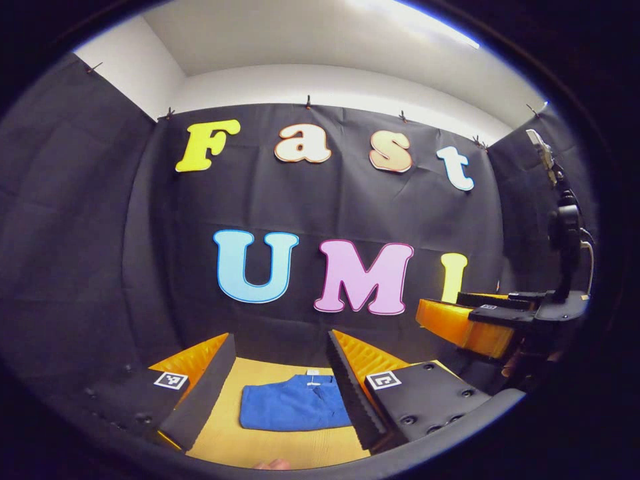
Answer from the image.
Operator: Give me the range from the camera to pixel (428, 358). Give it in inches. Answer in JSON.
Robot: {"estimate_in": 26.2}
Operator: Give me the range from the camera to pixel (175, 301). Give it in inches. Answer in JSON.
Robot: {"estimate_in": 29.2}
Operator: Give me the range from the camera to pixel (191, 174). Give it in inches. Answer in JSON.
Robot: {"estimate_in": 30.0}
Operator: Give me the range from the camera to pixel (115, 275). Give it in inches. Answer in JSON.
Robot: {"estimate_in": 22.8}
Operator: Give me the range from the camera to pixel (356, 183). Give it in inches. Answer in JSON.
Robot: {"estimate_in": 28.6}
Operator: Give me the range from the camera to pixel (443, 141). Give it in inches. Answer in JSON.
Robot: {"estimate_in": 28.7}
